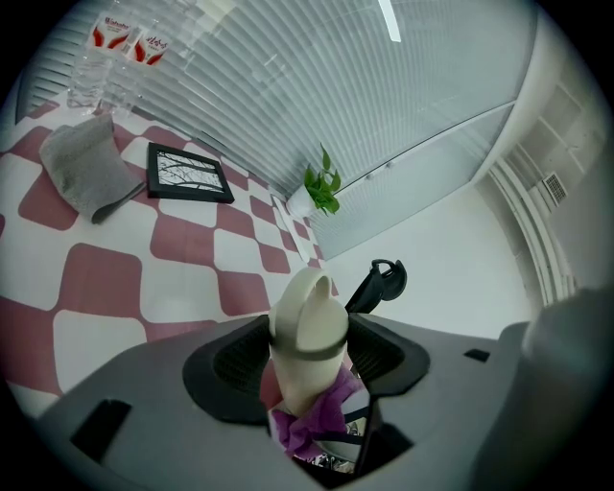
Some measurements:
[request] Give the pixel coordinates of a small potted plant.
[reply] (320, 186)
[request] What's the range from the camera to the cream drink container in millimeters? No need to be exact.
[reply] 77
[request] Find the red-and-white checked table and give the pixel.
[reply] (182, 288)
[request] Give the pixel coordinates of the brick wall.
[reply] not in view
